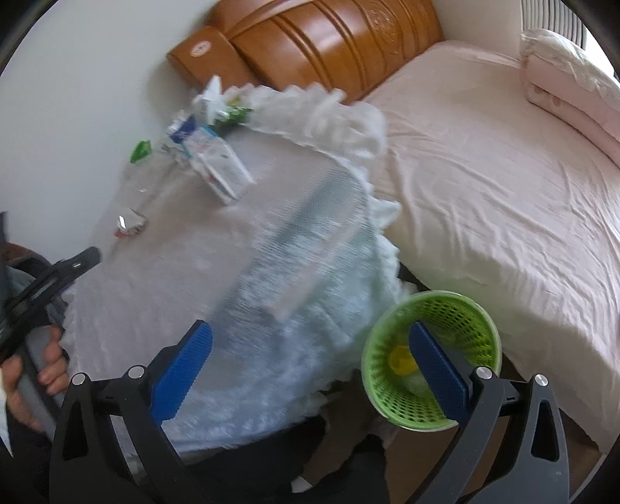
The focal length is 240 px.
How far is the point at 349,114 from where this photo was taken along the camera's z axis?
0.768ft

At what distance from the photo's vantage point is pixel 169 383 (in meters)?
0.067

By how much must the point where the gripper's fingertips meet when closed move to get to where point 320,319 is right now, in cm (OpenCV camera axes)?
(1.4, 4.9, 18.3)

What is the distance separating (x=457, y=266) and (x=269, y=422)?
0.541 metres

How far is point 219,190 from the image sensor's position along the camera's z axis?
9.07 inches

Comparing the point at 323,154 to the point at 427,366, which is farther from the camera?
the point at 323,154

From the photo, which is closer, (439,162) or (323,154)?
(323,154)

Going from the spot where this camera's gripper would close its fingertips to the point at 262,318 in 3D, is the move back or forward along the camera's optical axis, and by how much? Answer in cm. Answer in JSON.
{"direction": "forward", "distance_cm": 10.0}

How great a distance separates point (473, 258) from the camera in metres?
0.418

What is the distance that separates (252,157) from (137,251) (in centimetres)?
23.3

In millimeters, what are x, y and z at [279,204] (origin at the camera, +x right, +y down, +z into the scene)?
(-28, -49, 228)

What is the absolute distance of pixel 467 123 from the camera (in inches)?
21.48

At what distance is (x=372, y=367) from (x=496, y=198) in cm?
48.6

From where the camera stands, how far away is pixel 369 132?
230 millimetres

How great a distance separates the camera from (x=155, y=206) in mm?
334

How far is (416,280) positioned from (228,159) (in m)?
0.510

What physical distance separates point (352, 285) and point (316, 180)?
6.27 inches

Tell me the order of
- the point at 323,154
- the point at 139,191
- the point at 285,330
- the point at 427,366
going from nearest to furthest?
the point at 427,366 → the point at 323,154 → the point at 285,330 → the point at 139,191

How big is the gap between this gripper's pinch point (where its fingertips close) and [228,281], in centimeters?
11.6

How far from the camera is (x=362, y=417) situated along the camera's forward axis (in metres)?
0.766

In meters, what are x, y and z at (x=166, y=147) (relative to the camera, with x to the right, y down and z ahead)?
(-0.321, -0.242, 0.430)

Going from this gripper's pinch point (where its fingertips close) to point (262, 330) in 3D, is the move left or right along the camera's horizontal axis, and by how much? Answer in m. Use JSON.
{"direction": "left", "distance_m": 0.050}

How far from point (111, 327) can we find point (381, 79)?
1.119 metres

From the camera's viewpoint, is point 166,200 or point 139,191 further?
point 139,191

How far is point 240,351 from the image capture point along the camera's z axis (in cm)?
24.3

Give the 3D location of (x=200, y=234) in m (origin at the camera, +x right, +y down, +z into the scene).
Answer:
(-0.124, -0.024, 0.254)

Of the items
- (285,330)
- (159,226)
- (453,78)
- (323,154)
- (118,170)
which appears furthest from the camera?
(453,78)
